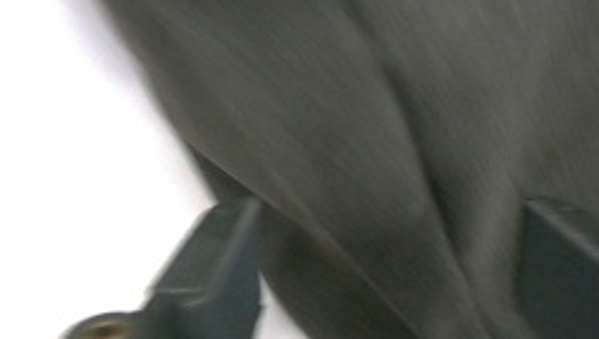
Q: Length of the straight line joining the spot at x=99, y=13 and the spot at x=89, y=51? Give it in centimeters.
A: 1.5cm
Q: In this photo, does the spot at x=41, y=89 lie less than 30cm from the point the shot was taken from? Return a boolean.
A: true
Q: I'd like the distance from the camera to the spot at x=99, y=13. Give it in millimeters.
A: 184mm
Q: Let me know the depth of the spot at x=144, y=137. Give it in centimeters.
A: 17.3cm
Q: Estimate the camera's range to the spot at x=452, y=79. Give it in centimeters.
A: 17.7cm
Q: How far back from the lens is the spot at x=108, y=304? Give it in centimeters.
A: 15.2cm
